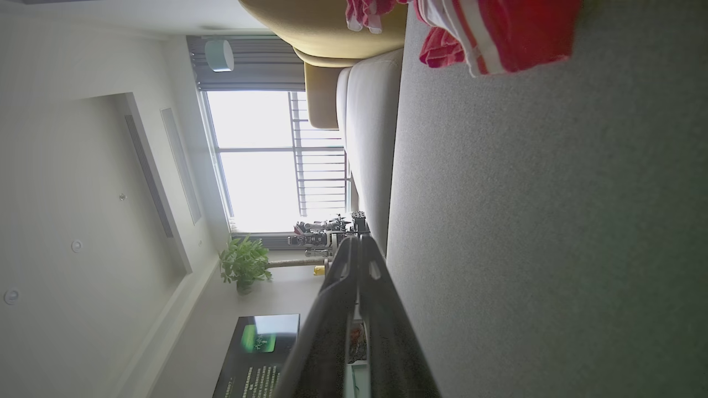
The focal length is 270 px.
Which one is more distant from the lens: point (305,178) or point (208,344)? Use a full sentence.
Of point (305,178) and point (208,344), the more remote from the camera is point (305,178).
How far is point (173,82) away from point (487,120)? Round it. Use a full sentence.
As the crow flies, point (173,82) to point (487,120) is 3.4 metres.
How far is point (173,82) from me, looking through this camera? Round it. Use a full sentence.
From the look of it, point (173,82) is 2.7 metres from the camera.
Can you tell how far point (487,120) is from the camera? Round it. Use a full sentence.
The camera is separated from point (487,120) by 0.2 metres.
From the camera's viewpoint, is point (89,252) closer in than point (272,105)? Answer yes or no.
yes
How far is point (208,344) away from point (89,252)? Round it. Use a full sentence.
As the crow flies, point (208,344) to point (89,252) is 1.4 metres.
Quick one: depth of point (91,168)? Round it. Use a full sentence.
The distance from the camera to point (91,168) is 2.0 metres.
